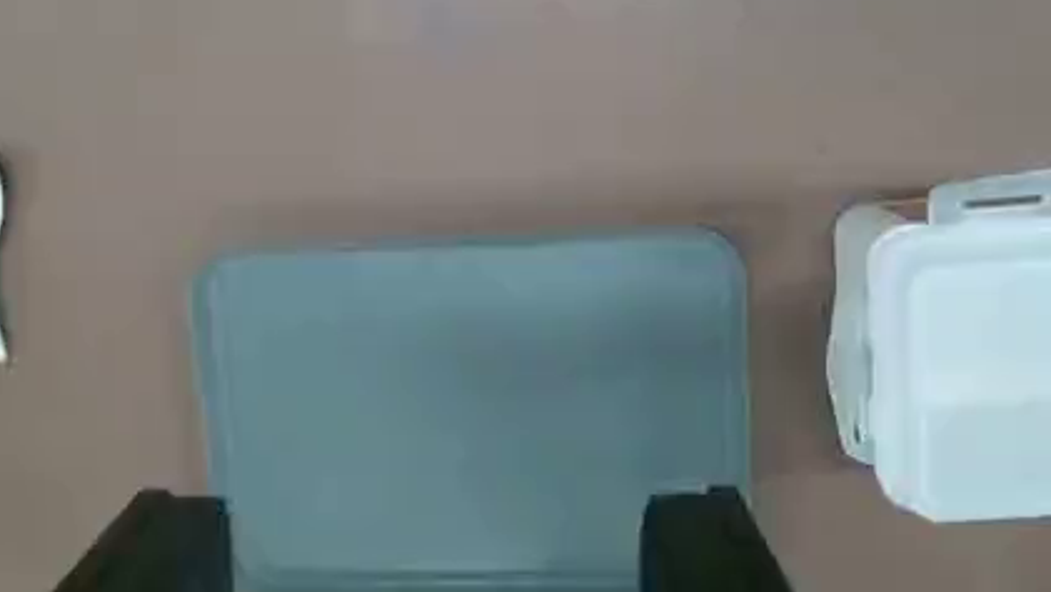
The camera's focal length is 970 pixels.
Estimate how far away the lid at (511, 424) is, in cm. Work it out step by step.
Actual size ~ 34.9 cm
Opposite edges: (212, 441), (748, 411)
Size in pixels = sqrt((748 - 212)**2 + (441 - 411)**2) = 537 px
Depth = focal length * actual size / size in pixels = 970 * 34.9 / 537 = 63.0 cm
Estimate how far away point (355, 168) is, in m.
0.606
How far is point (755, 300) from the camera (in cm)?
59.9
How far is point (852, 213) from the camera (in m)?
0.570
